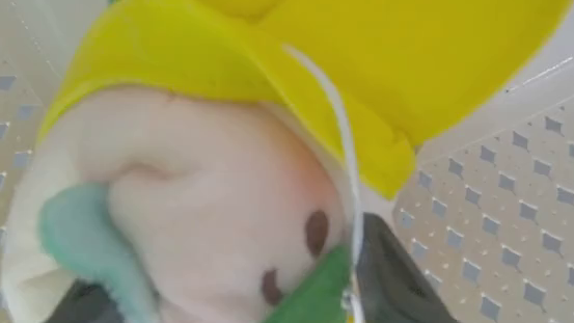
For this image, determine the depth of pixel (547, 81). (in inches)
8 in
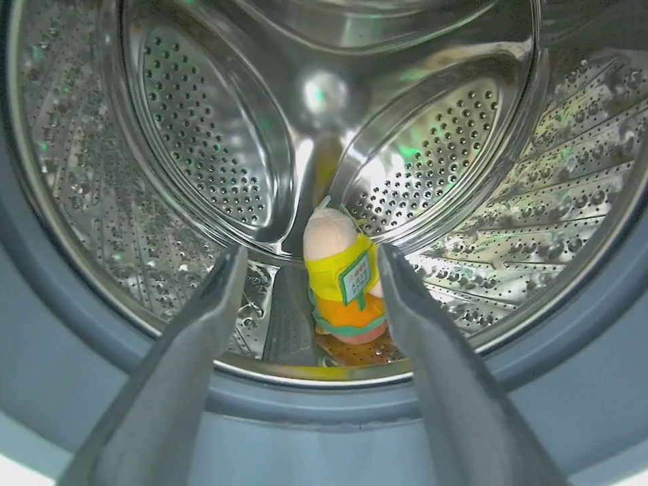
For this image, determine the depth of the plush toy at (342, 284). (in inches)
13 in
